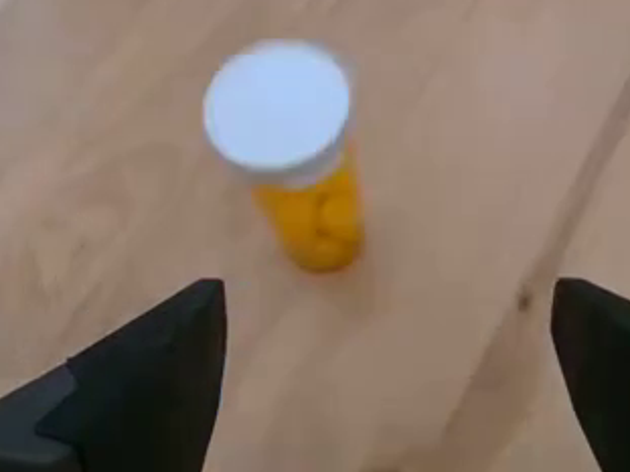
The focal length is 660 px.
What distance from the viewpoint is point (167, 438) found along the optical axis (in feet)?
0.275

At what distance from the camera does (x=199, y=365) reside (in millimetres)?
95

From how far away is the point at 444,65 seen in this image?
0.599ft

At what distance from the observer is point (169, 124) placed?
18.8cm

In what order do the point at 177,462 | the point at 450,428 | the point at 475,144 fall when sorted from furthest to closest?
1. the point at 475,144
2. the point at 450,428
3. the point at 177,462

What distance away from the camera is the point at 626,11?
180 millimetres

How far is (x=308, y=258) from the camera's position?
15.9 cm

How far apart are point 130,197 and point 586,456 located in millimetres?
130

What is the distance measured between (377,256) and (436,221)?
1.7cm

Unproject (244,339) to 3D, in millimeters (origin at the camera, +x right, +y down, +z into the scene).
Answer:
(-17, 25, 164)

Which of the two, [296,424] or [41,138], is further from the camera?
[41,138]

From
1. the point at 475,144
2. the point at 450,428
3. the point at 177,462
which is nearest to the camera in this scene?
the point at 177,462

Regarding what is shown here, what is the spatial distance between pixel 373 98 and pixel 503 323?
70mm

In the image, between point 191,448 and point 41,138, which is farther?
point 41,138

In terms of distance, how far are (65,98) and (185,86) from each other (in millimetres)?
37

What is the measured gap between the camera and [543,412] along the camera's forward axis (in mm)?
149

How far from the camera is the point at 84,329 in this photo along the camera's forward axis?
6.72 inches

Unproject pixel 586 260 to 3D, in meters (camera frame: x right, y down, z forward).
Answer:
(0.066, 0.006, 0.159)

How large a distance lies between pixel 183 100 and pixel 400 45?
65 mm

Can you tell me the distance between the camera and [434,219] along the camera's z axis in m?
0.168

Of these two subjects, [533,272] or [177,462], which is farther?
[533,272]

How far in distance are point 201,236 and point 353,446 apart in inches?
2.59

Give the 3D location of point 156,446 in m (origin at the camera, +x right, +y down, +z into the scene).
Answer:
(-0.019, 0.025, 0.080)
